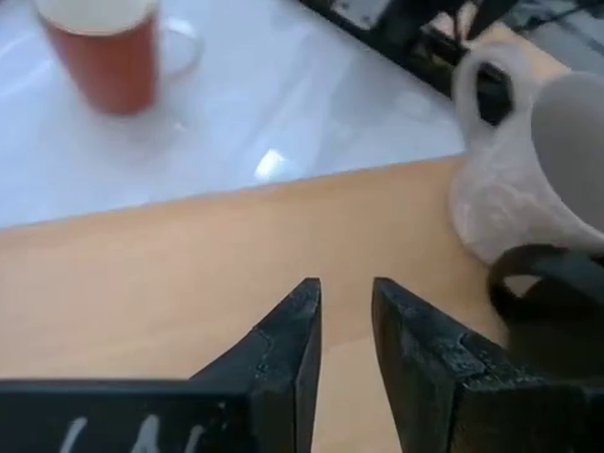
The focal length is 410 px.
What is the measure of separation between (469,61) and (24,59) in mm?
417

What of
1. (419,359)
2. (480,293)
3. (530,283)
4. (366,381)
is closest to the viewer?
(419,359)

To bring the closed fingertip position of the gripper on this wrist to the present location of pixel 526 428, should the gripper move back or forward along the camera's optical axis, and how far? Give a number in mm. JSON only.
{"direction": "back", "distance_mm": 67}

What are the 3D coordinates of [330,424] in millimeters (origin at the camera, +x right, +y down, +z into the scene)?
(16, 112, 228)

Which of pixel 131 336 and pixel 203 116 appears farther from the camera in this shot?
pixel 203 116

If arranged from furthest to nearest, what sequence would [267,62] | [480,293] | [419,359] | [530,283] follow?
[267,62]
[480,293]
[530,283]
[419,359]

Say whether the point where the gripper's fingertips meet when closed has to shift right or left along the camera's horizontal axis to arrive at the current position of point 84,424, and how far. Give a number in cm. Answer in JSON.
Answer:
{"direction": "left", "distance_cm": 3.2}

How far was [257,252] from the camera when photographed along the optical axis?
9.87 inches

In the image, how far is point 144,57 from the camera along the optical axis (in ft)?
1.12

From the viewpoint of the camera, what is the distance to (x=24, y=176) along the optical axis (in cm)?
37.3

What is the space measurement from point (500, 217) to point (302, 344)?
196 millimetres

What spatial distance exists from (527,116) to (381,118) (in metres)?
0.30

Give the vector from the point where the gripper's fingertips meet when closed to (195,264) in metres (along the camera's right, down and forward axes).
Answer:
(-0.075, 0.002, 0.131)

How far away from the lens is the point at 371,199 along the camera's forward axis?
280 mm

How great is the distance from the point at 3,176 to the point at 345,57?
384 millimetres

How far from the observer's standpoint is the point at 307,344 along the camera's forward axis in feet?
0.23

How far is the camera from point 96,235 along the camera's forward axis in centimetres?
23.3

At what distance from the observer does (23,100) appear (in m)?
0.40

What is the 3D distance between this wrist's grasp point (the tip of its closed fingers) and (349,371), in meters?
0.15

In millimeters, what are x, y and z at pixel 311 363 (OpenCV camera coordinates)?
(2, 25, 73)

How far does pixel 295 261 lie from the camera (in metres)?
0.25

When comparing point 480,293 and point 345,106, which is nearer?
point 480,293

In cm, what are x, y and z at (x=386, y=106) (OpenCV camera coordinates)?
(10.3, -14.6, 49.2)

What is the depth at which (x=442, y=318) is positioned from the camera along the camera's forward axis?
78 mm

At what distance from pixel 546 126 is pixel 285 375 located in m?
0.26

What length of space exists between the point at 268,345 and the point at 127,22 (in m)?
0.32

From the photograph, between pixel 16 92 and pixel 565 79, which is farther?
pixel 16 92
